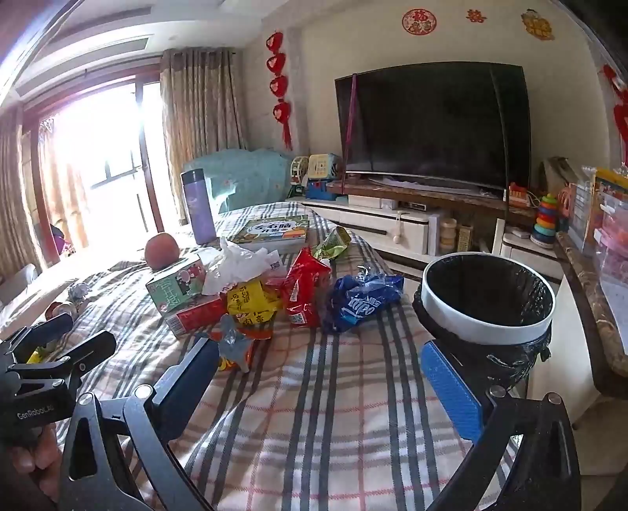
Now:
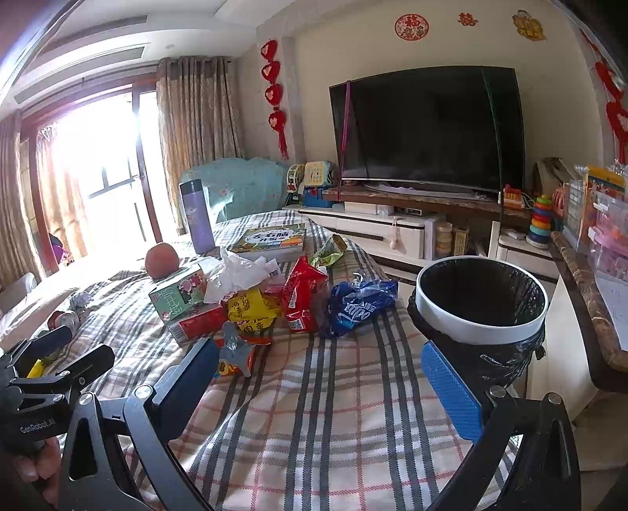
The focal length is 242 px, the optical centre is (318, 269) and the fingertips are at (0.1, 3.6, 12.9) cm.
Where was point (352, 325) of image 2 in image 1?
[355, 321]
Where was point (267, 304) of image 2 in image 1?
[268, 297]
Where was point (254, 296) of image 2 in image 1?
[254, 289]
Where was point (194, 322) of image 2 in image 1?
[192, 315]
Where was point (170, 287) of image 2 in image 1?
[168, 277]
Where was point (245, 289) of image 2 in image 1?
[244, 281]
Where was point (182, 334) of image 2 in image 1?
[179, 326]
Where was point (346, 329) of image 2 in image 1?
[350, 325]
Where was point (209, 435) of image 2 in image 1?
[205, 433]
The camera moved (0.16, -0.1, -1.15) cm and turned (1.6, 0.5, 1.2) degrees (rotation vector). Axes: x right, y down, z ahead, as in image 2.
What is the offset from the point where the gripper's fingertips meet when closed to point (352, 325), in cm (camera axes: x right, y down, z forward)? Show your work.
Match in image 1: (355, 321)
Lens distortion: small
With the camera's turn undone = (355, 321) rotated by (-1.6, -0.5, -1.2) degrees = (354, 327)
Parallax in x = 354 - 352 = 2 px, too small to triangulate
Estimated depth ≈ 26.0 cm
Right of the camera ≈ 3.7 cm
Down from the camera ≈ 6.2 cm
Offset = (right, down, depth) - fingertips = (3.7, 6.2, 26.0) - (0.1, 3.6, 12.9) = (3.6, 2.6, 13.1) cm
Between the fingers? no
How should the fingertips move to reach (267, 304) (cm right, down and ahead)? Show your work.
Match in image 1: (268, 297)
Lens distortion: small
With the camera's turn undone = (268, 297) rotated by (-1.6, -0.5, -1.2) degrees = (266, 305)
Parallax in x = 266 - 267 = -1 px, too small to triangulate
Estimated depth ≈ 28.8 cm
Right of the camera ≈ -6.2 cm
Down from the camera ≈ 4.3 cm
Offset = (right, down, depth) - fingertips = (-6.2, 4.3, 28.8) - (0.1, 3.6, 12.9) = (-6.3, 0.7, 15.9) cm
Between the fingers? no
